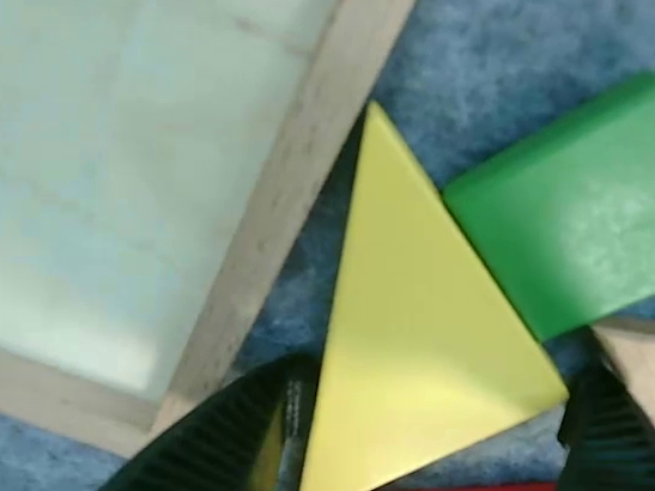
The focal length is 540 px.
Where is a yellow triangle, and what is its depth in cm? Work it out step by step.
Position in the image: (432, 364)
Edges: (333, 311), (539, 347)
Span in the image = sqrt((539 - 333)^2 + (347 - 311)^2) = 209 px
Actual span ≈ 3.8 cm
Depth = focal length * actual span / span in the image = 540 * 3.8 / 209 = 9.8 cm
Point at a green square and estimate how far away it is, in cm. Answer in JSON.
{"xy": [587, 219], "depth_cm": 8.7}
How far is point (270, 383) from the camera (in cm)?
10.5
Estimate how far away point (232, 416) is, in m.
0.10
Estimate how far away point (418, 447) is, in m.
0.11
